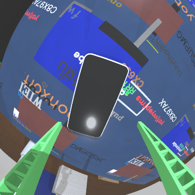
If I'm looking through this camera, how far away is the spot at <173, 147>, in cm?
23.5 cm.
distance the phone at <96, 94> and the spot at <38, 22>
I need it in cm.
18.5 cm.
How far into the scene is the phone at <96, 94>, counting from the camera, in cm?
16.8 cm.
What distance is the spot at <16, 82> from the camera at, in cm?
17.4 cm.
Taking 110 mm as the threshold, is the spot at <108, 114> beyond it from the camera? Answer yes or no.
Yes.
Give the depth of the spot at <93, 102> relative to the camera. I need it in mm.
174 mm.
